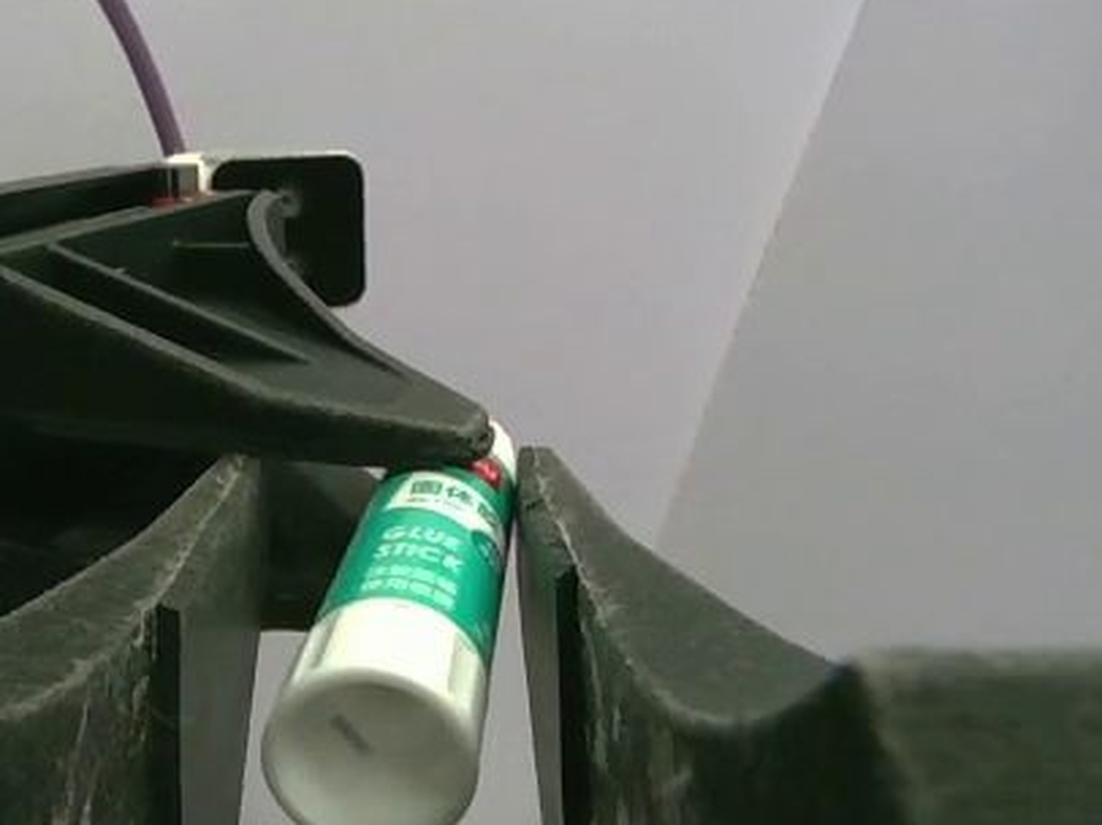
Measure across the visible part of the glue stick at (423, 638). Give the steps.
Actual size ≈ 1.8 cm
Endpoints: (314, 624), (492, 648)
Size in pixels = √((492 − 314)² + (648 − 624)²) = 180 px
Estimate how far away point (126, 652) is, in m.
0.080
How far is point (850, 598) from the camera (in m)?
0.676
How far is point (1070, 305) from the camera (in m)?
0.590
